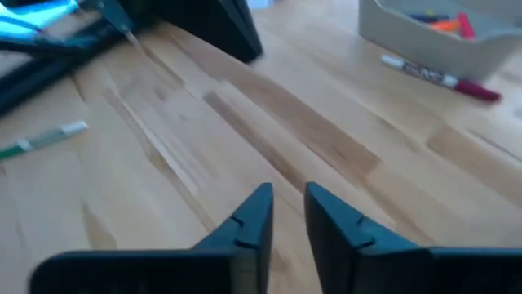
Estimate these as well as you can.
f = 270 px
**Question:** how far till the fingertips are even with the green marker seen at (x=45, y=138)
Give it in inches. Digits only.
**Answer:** 10.4

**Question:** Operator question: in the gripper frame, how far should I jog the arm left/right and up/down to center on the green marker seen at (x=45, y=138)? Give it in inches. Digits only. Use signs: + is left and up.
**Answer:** (13.0, -2.6)

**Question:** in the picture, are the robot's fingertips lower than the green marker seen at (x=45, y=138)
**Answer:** yes

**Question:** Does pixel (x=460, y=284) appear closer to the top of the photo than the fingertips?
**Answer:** no

